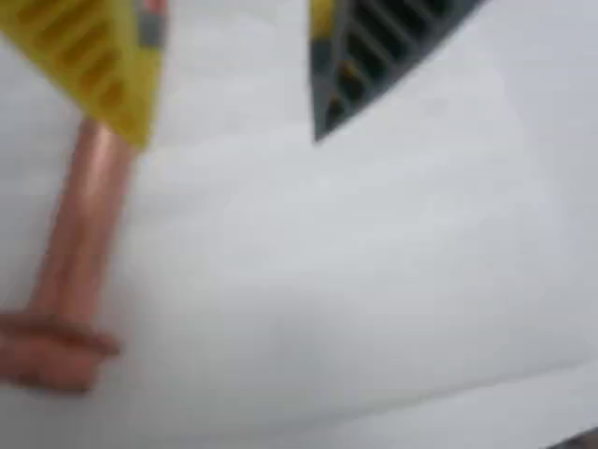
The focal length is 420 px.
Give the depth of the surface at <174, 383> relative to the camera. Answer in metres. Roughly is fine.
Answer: 0.18 metres.
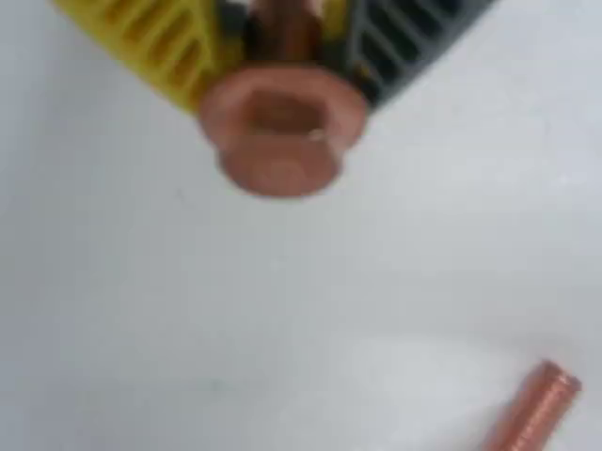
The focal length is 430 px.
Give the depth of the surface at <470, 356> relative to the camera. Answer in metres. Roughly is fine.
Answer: 0.18 metres.
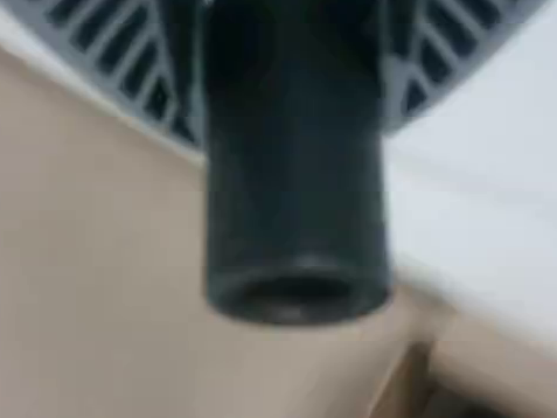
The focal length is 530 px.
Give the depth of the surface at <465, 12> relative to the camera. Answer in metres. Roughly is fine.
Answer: 0.10 metres.
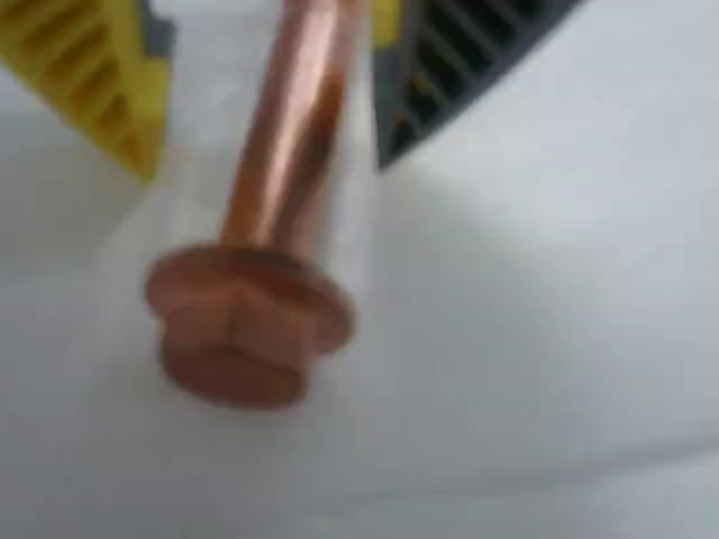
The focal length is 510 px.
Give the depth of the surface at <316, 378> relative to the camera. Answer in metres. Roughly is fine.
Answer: 0.13 metres.
